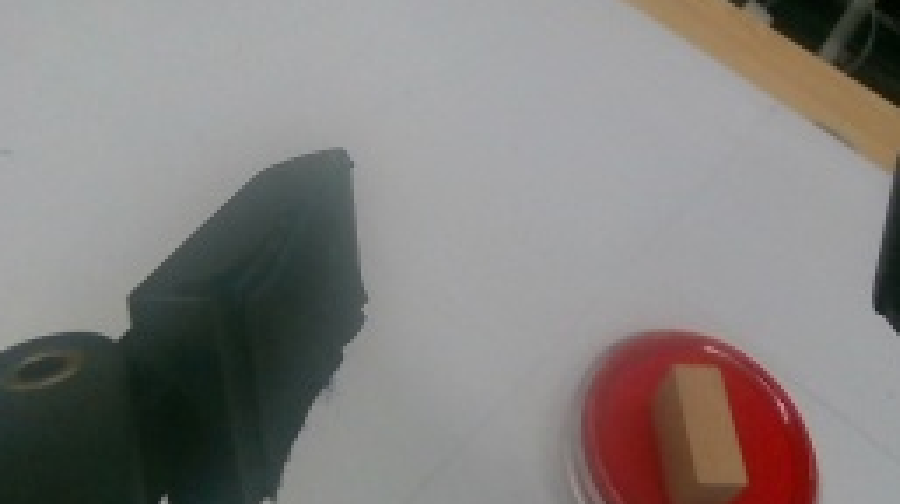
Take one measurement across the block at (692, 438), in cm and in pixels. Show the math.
True size ≈ 2.2 cm
Edges: (661, 445), (733, 431)
Size in pixels = √((733 - 661)² + (445 - 431)²) = 73 px
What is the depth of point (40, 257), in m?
0.231
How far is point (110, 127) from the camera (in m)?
0.271
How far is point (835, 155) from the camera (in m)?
0.378
